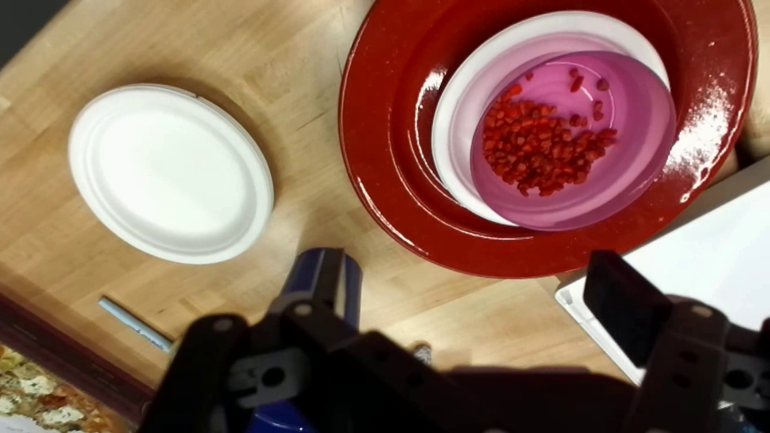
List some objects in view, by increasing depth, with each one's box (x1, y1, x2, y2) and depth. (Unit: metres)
red plate: [339, 0, 757, 278]; 0.279 m
pink plastic bowl: [470, 51, 676, 231]; 0.286 m
white oval plate: [431, 11, 669, 226]; 0.288 m
white oval plate: [69, 84, 273, 264]; 0.344 m
white box: [555, 158, 770, 383]; 0.351 m
gray marker: [98, 297, 173, 352]; 0.445 m

